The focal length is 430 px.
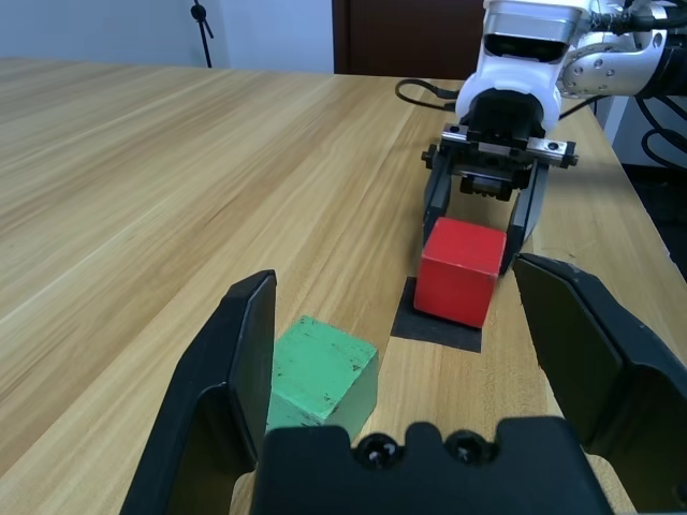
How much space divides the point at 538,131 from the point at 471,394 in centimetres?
17.0

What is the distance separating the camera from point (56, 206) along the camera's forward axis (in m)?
0.362

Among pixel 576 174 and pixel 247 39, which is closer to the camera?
pixel 576 174

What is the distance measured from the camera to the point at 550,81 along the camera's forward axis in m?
0.266

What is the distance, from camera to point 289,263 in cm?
29.3

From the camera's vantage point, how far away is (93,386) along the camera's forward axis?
210mm

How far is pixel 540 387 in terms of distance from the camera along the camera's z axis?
20.7cm

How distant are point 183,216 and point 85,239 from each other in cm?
7.3

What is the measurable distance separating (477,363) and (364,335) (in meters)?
0.062

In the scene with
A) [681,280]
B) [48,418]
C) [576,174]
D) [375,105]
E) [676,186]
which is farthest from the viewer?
[676,186]

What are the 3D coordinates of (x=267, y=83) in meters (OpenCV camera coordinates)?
(-0.125, -0.285, 0.682)

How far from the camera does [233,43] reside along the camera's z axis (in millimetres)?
2009

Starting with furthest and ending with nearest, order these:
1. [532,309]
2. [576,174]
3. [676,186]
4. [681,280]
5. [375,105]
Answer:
[676,186] > [375,105] > [576,174] > [681,280] > [532,309]

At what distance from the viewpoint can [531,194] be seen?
0.853ft

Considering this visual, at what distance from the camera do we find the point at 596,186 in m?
0.376

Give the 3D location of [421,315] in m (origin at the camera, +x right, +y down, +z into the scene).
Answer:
(0.045, 0.034, 0.250)

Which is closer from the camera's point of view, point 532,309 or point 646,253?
point 532,309

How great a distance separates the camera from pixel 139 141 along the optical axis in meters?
0.484

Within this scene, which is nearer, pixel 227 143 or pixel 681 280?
pixel 681 280

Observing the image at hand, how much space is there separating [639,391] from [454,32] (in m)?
1.756

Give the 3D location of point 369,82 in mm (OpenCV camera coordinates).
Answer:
(40, -285, 677)

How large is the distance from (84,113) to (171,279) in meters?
0.436

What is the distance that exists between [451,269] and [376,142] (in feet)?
0.930
